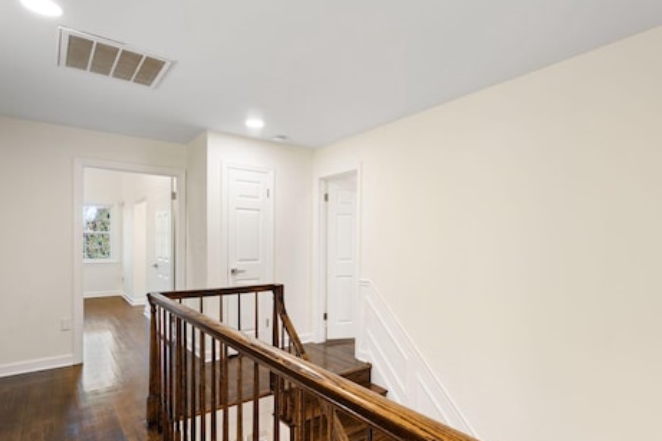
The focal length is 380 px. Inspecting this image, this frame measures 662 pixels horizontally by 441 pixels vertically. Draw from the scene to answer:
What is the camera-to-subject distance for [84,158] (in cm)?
417

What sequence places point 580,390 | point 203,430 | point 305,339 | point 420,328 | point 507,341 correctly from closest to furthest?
point 203,430, point 580,390, point 507,341, point 420,328, point 305,339

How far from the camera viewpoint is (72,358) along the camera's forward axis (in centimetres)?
393

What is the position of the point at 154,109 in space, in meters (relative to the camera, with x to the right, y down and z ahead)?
(-1.48, -0.92, 3.51)

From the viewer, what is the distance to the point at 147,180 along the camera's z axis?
23.5 feet

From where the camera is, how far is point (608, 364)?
1941 millimetres

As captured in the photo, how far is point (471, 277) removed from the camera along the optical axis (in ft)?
9.10

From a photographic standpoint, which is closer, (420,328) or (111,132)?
(420,328)

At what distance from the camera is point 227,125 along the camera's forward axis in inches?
153

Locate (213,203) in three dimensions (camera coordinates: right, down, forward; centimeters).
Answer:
(-118, -16, 405)

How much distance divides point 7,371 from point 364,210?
3.62 m

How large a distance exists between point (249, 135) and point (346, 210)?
1429 millimetres

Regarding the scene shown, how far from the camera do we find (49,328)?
389 centimetres

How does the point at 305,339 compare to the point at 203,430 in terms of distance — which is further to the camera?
the point at 305,339

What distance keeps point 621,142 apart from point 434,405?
226 centimetres

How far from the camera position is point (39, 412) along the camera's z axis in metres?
2.81

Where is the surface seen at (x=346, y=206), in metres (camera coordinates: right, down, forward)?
(0.22, -0.16, 4.80)

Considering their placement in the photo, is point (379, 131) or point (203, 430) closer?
point (203, 430)

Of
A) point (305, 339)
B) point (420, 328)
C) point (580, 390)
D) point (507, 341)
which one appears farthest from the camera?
point (305, 339)

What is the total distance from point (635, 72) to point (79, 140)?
15.3 ft

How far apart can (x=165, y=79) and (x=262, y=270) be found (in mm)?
2164

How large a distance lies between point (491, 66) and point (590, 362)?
1893 mm

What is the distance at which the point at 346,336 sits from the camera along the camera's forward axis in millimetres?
4695
